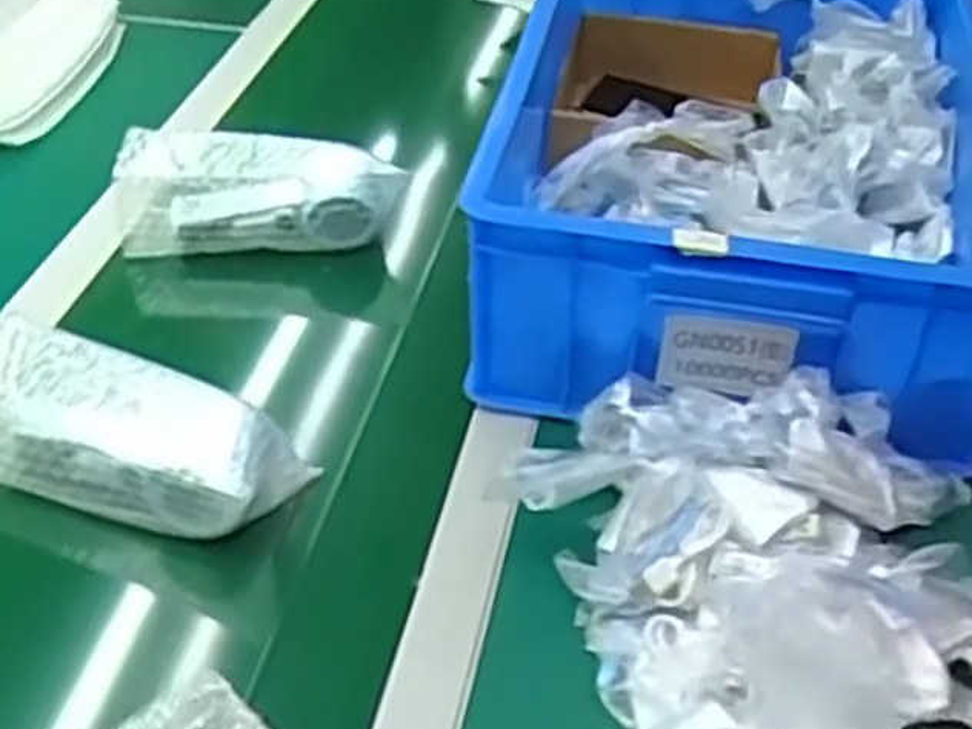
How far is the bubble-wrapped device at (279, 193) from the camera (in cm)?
89.0
